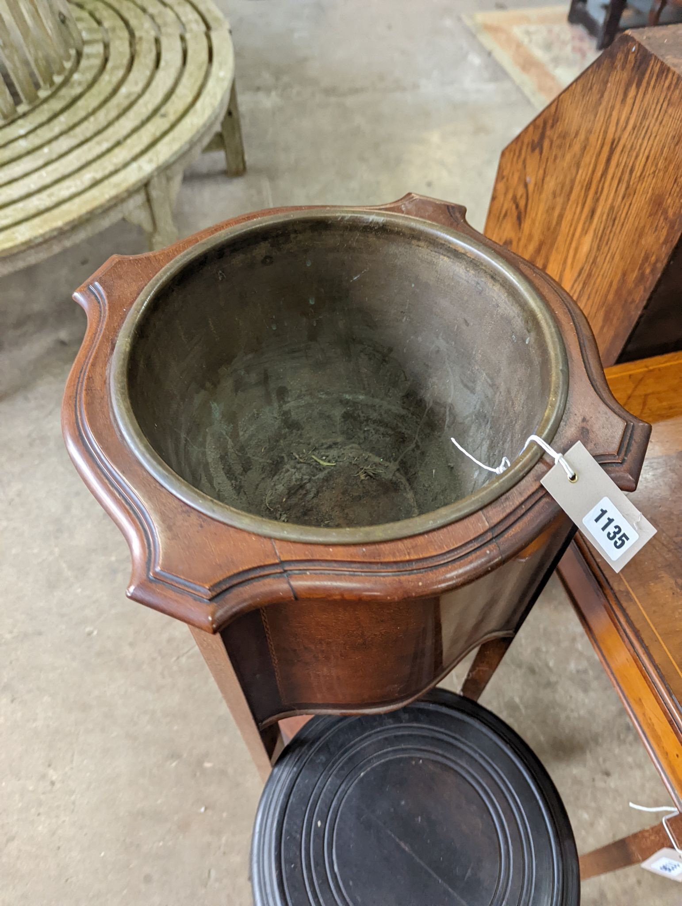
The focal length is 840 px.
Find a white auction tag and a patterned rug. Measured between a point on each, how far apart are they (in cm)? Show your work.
White auction tag: pixel (599, 507), depth ≈ 51.7 cm
Patterned rug: pixel (535, 48), depth ≈ 199.3 cm
Difference in the image plane ≈ 103.3 cm
Depth difference = 199.3 − 51.7 = 147.6 cm
Straight-line distance = √(difference in the image plane² + depth difference²) = √(103.3² + 147.6²) = 180.2 cm
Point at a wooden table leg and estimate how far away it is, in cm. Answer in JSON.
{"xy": [238, 702], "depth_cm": 63.1}
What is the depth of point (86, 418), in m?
0.547
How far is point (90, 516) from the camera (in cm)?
110.8
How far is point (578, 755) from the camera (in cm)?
91.2
